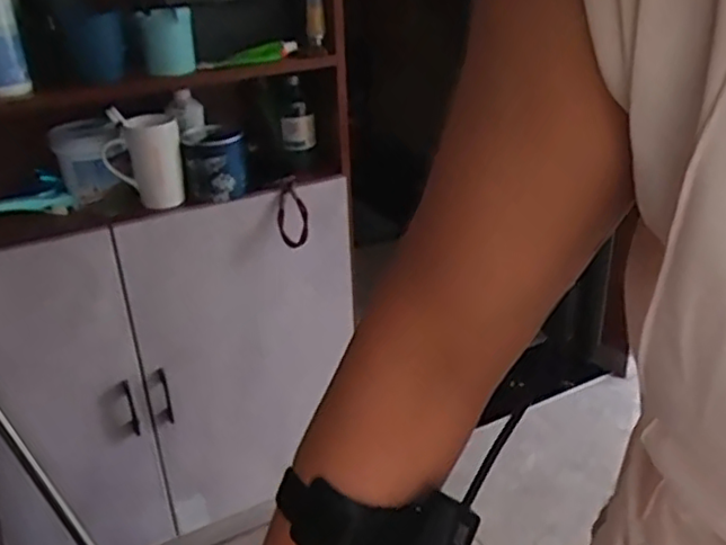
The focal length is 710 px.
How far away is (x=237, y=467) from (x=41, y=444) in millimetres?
473

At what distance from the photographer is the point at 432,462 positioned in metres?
0.388

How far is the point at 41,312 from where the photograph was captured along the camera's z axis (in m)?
1.123

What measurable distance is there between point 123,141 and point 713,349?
115.1 cm

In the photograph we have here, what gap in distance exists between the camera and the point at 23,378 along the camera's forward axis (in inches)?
45.33

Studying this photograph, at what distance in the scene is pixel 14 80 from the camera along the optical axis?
44.19 inches

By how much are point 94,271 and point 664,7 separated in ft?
3.585

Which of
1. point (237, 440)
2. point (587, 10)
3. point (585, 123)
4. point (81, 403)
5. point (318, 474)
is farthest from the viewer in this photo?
point (237, 440)

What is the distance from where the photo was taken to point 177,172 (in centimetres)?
123.5

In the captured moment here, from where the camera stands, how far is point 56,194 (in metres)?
1.244

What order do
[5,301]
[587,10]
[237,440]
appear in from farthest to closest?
1. [237,440]
2. [5,301]
3. [587,10]

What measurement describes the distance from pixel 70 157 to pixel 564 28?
1.137 metres

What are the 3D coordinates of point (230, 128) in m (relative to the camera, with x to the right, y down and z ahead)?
(-0.234, -0.254, 1.257)

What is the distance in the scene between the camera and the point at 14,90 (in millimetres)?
1149

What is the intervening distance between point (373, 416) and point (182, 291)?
93.2 centimetres

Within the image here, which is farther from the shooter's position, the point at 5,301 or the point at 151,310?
the point at 151,310

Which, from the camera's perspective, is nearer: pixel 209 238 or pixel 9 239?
pixel 9 239

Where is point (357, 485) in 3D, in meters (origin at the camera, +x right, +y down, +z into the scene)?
(-0.003, 0.112, 0.374)

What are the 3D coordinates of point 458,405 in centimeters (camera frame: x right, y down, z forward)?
(5.2, 7.3, 38.7)

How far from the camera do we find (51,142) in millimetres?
1218

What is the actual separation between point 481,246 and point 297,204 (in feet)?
3.191

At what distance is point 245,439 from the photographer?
1571mm
